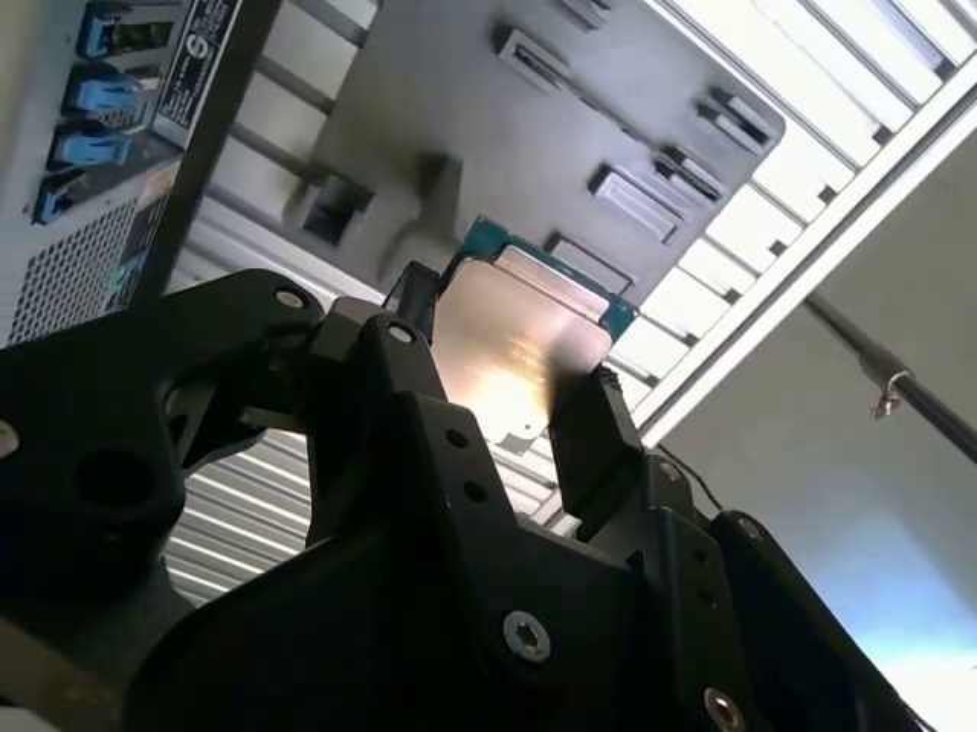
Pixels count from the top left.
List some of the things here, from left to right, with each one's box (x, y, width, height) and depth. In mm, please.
1. dark metal pole: [131, 0, 153, 305]; 295 mm
2. dark metal pole: [806, 294, 171, 170]; 528 mm

